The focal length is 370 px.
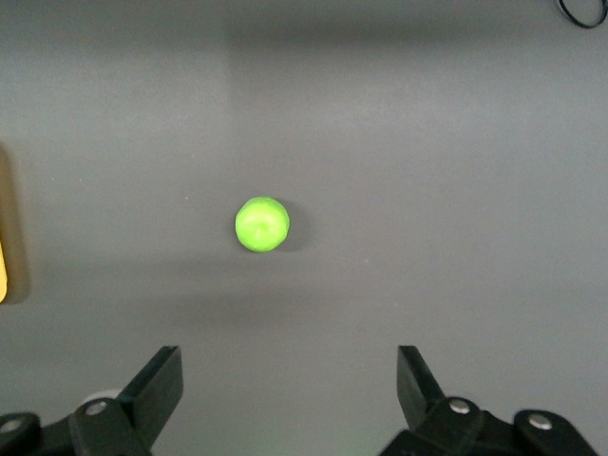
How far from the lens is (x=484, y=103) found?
52.1 cm

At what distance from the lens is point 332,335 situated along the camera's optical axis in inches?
23.64

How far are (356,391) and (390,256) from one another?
0.796 feet

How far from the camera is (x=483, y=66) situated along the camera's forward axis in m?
0.51

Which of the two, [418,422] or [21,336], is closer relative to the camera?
[418,422]

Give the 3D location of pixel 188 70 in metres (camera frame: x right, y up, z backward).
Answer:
(-0.168, 0.226, -0.519)

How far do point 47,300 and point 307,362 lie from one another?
439 millimetres

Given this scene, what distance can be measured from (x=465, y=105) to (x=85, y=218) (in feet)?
1.95

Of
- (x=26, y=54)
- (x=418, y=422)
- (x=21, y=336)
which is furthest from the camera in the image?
(x=21, y=336)

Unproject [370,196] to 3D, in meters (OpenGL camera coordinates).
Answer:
(0.097, 0.050, -0.552)

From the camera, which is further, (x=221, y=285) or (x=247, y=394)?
(x=247, y=394)

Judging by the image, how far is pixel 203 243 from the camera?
57.2cm

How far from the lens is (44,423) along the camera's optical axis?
2.131 feet

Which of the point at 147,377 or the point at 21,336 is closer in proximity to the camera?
the point at 147,377

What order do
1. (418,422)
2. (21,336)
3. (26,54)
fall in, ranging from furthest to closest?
(21,336) → (26,54) → (418,422)

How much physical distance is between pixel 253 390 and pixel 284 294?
0.18m

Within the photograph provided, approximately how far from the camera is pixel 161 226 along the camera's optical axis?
0.57 meters

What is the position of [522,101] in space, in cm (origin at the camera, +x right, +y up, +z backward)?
(30.9, 18.3, -52.0)

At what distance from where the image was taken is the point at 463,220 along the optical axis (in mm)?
557

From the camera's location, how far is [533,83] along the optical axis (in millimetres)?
515

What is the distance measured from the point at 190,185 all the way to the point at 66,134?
198 millimetres

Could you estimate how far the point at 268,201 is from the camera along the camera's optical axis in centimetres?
51.6

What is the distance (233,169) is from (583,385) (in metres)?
0.68
